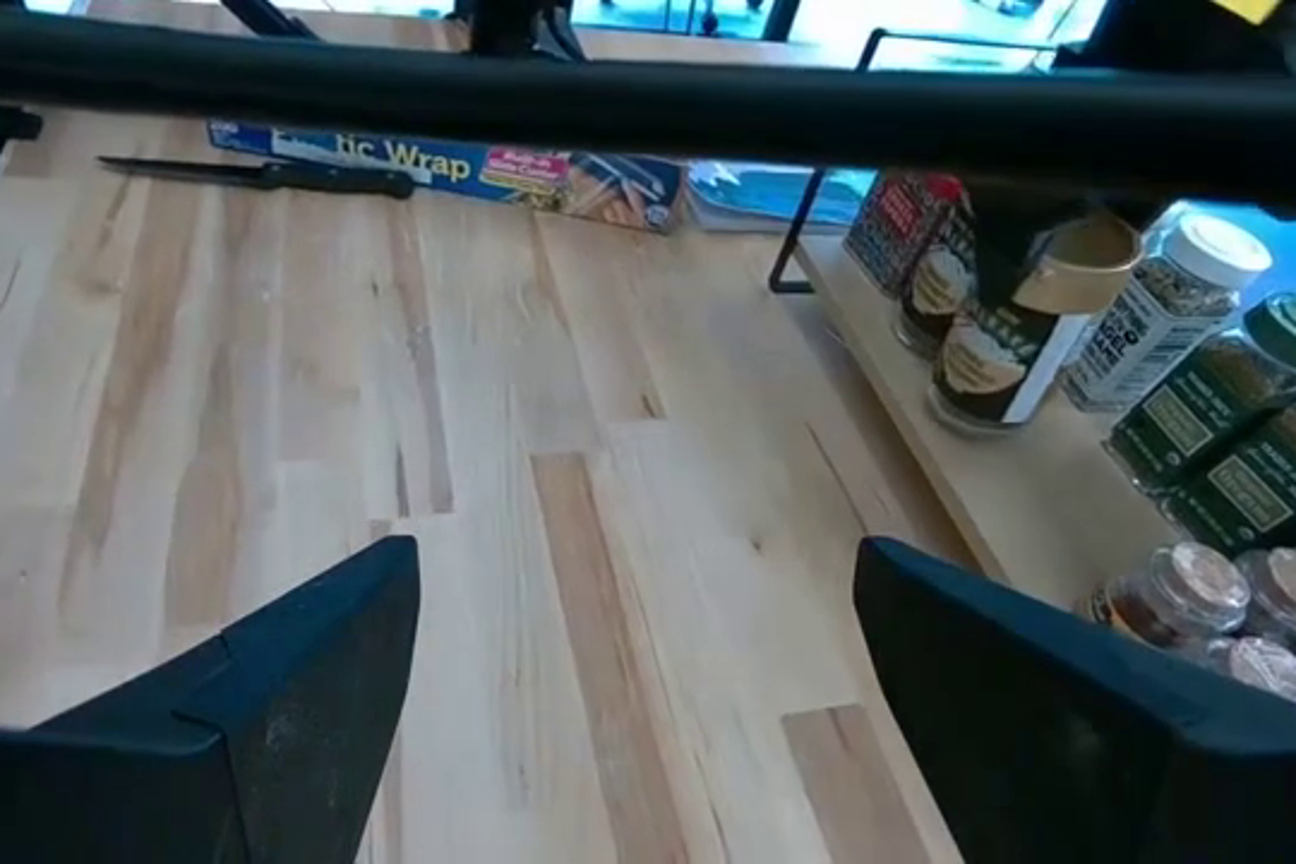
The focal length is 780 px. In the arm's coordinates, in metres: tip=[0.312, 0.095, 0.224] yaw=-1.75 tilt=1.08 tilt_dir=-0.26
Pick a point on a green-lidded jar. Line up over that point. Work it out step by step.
Green-lidded jar: at (1251, 370)
Going straight down, the gripper lands: below the image
Gap right in the image ≈ 0.331 m
Gap up in the image ≈ 0.205 m
Image right, in the arm's axes = (cos(yaw), sin(yaw)) = (cos(-1.75), sin(-1.75)) = (-0.178, -0.984)
Image up, in the arm's axes = (-sin(yaw), cos(yaw)) = (0.984, -0.178)
Move = gap right × image right + gap up × image up = 0.331 × (-0.178, -0.984) + 0.205 × (0.984, -0.178) = (0.143, -0.362) m
Target = tip + move = (0.312, 0.095) + (0.143, -0.362) = (0.455, -0.267) m
Length of the move = √(0.143² + (-0.362)²) = 0.389 m
Lined up before moving (within 0.02 m)? 0.389 ≥ 0.02, so no
